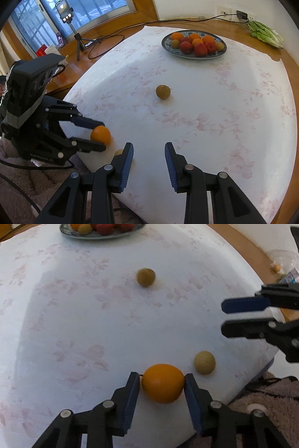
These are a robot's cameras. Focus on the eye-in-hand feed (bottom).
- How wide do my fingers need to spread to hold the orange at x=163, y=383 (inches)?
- 1.3in
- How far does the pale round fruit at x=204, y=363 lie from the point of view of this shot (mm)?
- 137mm
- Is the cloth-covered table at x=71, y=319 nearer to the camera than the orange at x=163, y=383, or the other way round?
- the orange
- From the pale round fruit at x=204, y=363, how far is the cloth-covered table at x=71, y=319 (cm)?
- 14.3cm
